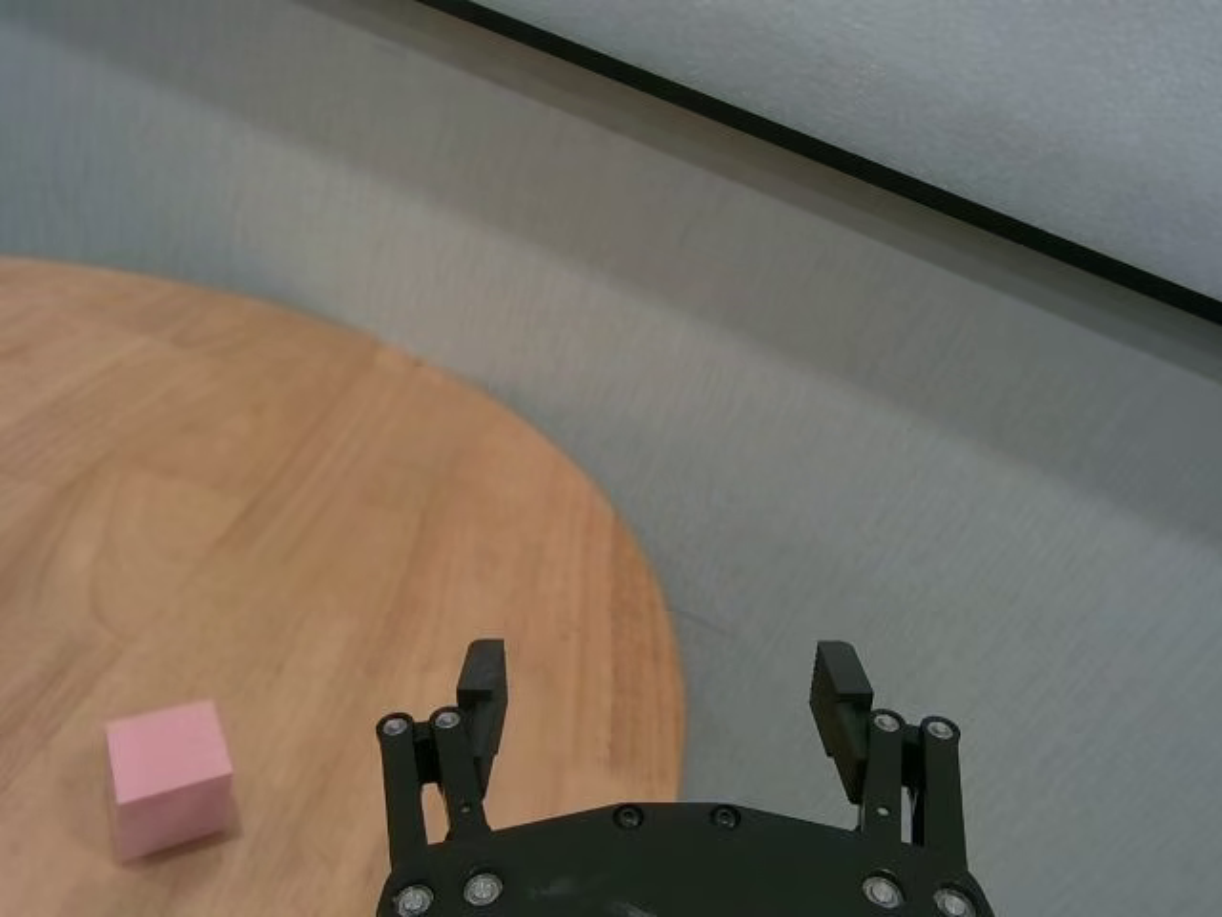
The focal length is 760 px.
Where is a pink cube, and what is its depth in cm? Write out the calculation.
Position in the image: (172, 768)
Edges: (152, 714), (181, 840)
Span in the image = √((181 − 152)² + (840 − 714)²) = 129 px
Real span ≈ 4.0 cm
Distance from the camera = focal length × real span / span in the image = 760 × 4.0 / 129 = 23.6 cm
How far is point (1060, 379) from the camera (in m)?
0.477
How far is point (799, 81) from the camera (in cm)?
43.5
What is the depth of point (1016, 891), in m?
0.641
